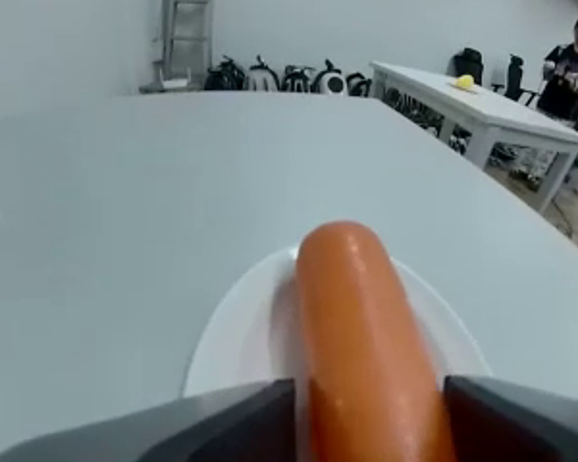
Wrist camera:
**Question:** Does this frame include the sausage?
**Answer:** Yes

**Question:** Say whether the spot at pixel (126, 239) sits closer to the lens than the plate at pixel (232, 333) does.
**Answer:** No

